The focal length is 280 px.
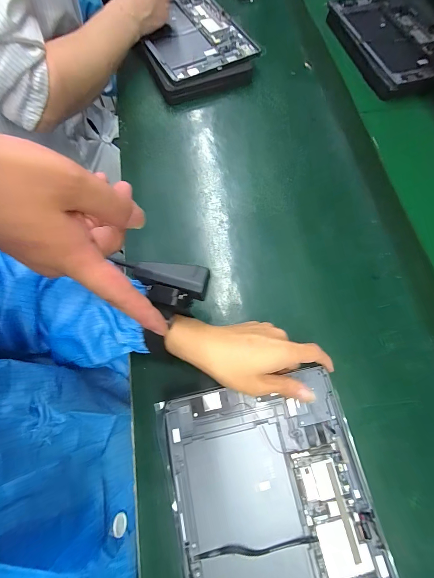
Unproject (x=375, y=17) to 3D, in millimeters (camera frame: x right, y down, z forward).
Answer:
(306, -524, 525)

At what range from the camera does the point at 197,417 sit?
10.89 inches

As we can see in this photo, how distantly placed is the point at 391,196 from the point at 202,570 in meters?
0.474

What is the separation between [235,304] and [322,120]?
0.334 m

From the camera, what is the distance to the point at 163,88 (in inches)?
18.04

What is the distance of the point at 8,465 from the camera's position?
0.638 feet

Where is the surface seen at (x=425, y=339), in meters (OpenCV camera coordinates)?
(0.244, 0.059, 0.321)

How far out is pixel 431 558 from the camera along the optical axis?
255 millimetres

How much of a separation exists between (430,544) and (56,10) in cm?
78.7

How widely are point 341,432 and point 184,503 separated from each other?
15.8 cm

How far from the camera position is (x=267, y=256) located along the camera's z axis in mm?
364

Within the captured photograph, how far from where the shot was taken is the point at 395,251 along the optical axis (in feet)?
1.177

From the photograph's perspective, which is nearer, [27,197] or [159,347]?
[27,197]

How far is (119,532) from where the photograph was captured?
0.287 m

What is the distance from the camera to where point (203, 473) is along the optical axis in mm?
263

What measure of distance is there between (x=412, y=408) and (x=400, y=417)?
0.018 metres

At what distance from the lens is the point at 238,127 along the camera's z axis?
444 mm

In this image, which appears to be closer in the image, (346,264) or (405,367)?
(405,367)

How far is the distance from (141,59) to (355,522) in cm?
69.7

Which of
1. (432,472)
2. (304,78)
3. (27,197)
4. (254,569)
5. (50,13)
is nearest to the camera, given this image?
(27,197)

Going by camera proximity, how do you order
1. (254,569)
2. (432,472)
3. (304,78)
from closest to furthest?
(254,569) < (432,472) < (304,78)

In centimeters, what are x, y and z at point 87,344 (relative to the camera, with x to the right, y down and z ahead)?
(-12.0, 5.1, 26.5)

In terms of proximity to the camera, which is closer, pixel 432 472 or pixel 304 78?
pixel 432 472
